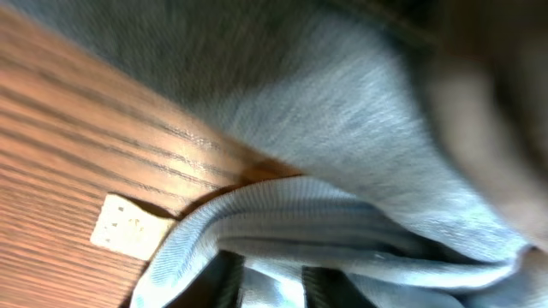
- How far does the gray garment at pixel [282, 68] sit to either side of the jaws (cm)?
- right by 0.3cm
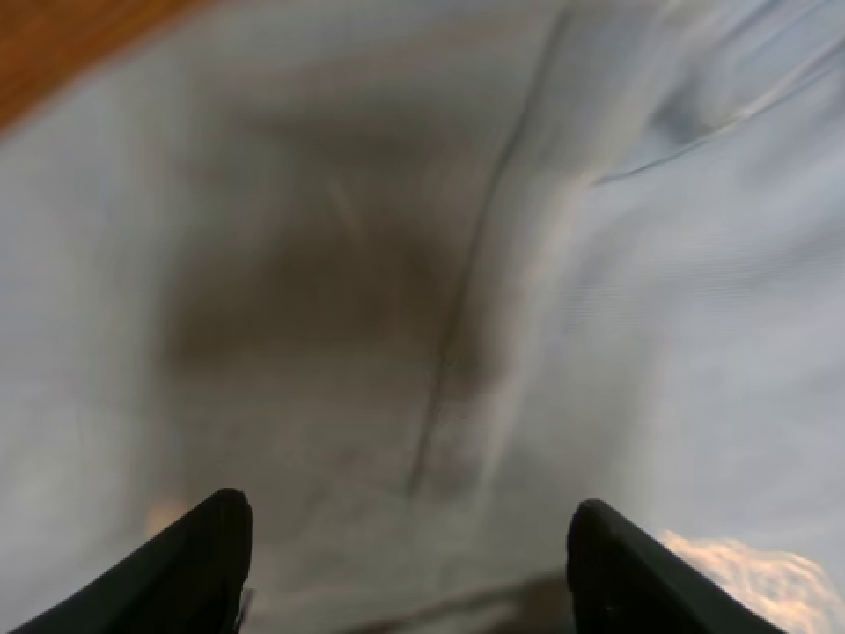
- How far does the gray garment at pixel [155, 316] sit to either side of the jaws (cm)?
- left by 5.8cm
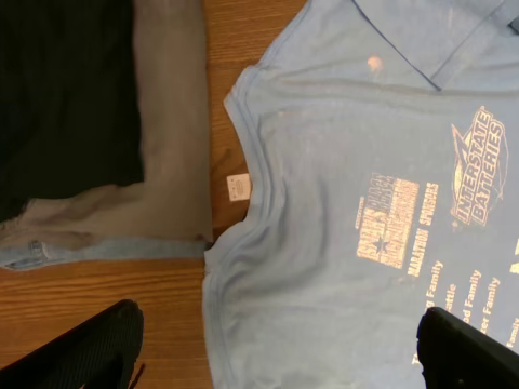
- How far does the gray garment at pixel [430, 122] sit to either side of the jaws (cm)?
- right by 15.4cm
